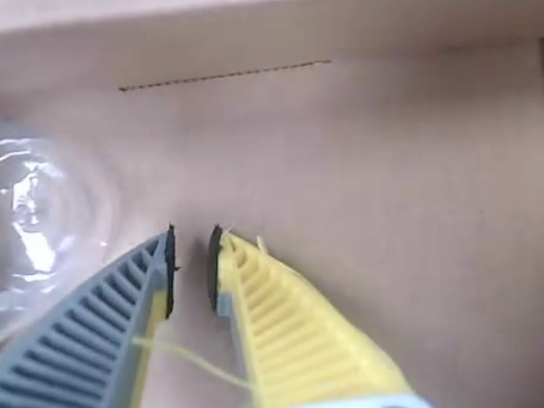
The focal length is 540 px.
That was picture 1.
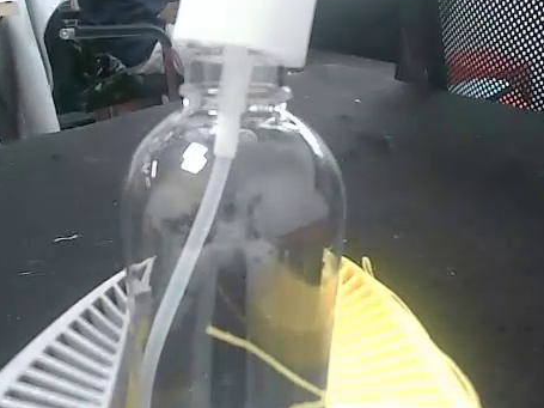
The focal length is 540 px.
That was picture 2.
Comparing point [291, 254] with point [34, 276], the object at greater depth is point [34, 276].
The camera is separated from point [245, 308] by 90 millimeters.
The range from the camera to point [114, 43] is 1431 millimeters.
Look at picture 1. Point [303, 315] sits 101 millimeters from the camera.
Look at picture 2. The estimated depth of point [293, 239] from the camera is 89 millimeters.
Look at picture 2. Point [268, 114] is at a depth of 89 millimeters.
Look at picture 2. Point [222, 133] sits 86 millimeters from the camera.
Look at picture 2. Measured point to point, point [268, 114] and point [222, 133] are 9 millimeters apart.
